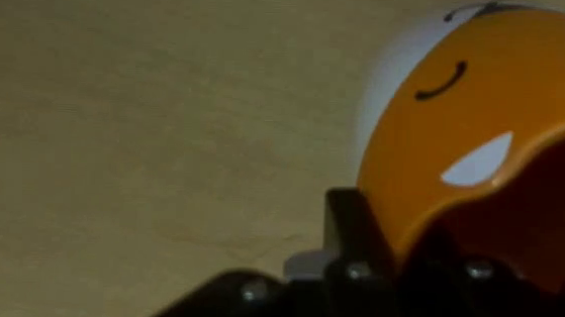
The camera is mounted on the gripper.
Can you tell how far the spot at pixel (113,274) is from the camera? Measure in meters.
~0.333 meters
What is the depth value of the spot at pixel (527,93)? Measure in meters.
~0.136 meters
Check whether the distance from the camera to the spot at pixel (400,63) is below 0.1 meters. Write 1 for yes and 0 for no.
0
